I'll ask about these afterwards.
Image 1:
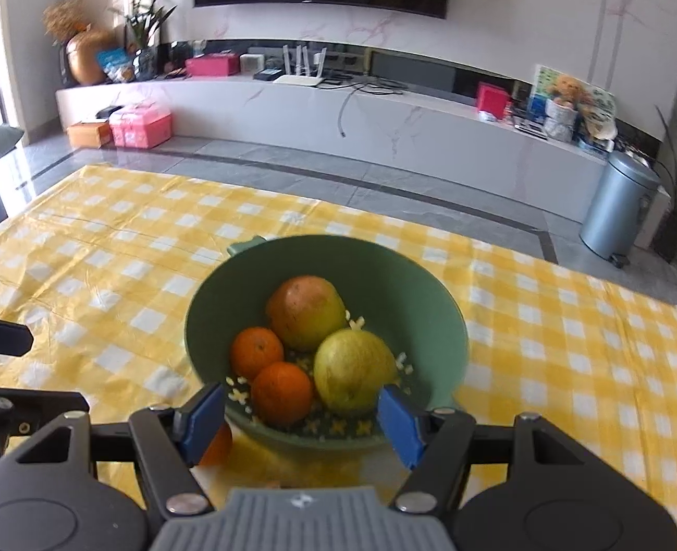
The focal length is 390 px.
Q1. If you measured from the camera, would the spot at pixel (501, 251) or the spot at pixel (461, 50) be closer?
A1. Closer: the spot at pixel (501, 251)

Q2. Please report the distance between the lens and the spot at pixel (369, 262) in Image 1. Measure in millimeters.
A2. I'd estimate 339 millimetres.

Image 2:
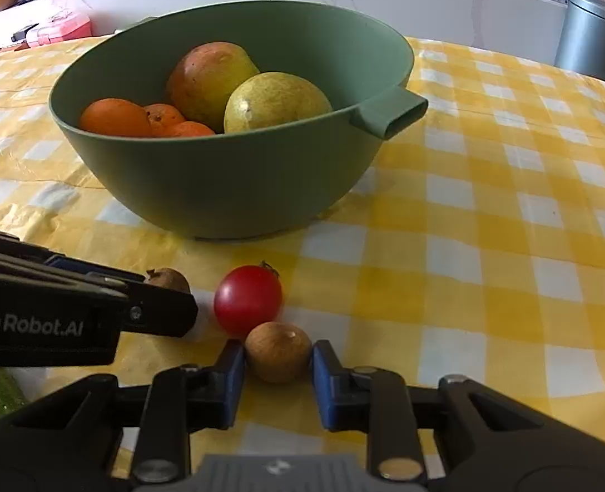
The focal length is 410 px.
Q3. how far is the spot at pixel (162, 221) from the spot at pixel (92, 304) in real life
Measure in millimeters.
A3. I'd say 109 millimetres.

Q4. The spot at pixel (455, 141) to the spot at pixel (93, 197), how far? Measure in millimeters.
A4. My estimate is 251 millimetres.

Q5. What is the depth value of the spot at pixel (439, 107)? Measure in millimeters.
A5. Its depth is about 313 millimetres.

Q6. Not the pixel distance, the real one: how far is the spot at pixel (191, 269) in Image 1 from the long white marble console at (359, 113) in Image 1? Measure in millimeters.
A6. Just about 1348 millimetres.

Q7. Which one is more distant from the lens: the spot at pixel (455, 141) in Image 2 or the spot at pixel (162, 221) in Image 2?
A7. The spot at pixel (455, 141) in Image 2 is the farther one.

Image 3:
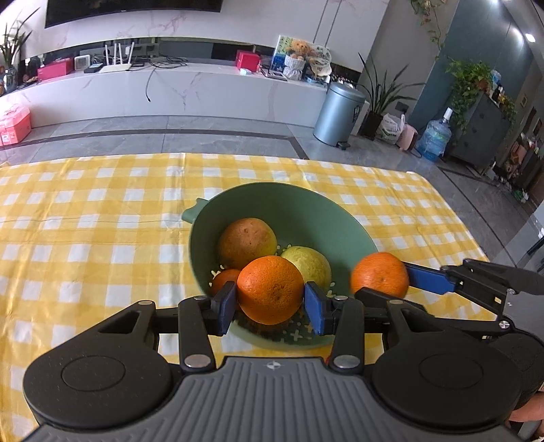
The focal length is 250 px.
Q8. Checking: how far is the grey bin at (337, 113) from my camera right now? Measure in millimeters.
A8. Maybe 1444 millimetres.

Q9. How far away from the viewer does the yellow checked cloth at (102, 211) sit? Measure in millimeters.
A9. That's 301 millimetres.

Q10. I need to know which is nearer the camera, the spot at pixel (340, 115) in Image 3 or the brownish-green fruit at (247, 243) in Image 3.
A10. The brownish-green fruit at (247, 243) in Image 3 is in front.

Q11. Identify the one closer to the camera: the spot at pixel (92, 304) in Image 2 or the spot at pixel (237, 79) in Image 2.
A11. The spot at pixel (92, 304) in Image 2 is closest.

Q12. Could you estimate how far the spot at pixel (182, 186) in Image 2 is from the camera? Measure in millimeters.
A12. Roughly 160 millimetres from the viewpoint.

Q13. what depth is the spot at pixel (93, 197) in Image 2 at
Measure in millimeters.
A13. Close to 243 millimetres.

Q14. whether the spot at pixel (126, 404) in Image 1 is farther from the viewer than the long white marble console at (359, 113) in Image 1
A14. No

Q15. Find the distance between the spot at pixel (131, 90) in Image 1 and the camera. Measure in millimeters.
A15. The depth is 1733 millimetres.

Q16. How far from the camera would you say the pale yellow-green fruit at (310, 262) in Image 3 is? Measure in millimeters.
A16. It's about 252 millimetres away.

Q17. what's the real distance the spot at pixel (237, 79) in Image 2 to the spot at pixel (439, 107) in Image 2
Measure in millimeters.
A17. That's roughly 166 millimetres.

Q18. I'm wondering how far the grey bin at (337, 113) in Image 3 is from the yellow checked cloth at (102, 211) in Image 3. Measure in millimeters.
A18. The distance is about 1485 millimetres.

